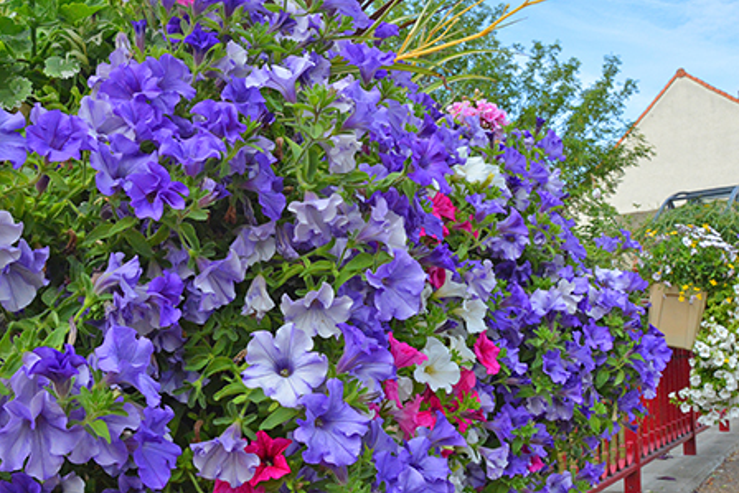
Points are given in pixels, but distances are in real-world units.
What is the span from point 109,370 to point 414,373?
66 cm

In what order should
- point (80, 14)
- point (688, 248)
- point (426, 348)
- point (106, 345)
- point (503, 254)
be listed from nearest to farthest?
point (106, 345) → point (80, 14) → point (426, 348) → point (503, 254) → point (688, 248)

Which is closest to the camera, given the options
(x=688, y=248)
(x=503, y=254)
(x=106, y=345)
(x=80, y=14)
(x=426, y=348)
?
(x=106, y=345)

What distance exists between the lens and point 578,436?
239cm

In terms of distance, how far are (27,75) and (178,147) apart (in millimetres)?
375

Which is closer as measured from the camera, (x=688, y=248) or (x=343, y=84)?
(x=343, y=84)

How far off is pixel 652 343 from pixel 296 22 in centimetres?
182

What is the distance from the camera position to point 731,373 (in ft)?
19.6

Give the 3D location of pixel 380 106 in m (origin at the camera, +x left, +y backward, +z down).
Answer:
(-0.02, -1.43, -0.28)

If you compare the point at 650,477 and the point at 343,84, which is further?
the point at 650,477

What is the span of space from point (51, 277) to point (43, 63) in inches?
14.7

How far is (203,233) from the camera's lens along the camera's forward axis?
117cm

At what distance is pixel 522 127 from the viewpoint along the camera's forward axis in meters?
2.81

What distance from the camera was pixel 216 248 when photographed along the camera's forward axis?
1.16 m

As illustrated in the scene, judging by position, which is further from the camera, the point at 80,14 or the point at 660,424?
the point at 660,424

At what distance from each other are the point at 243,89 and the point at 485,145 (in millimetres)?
1259

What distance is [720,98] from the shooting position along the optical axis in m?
21.0

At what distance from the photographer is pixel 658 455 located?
589cm

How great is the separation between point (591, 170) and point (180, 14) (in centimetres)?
1590

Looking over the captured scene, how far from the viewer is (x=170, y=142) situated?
3.28 ft

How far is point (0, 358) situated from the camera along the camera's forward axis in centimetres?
90

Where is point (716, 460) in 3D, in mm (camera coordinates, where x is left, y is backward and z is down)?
(-3284, -6821, 2035)

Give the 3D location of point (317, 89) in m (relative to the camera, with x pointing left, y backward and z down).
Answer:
(0.09, -1.15, -0.26)
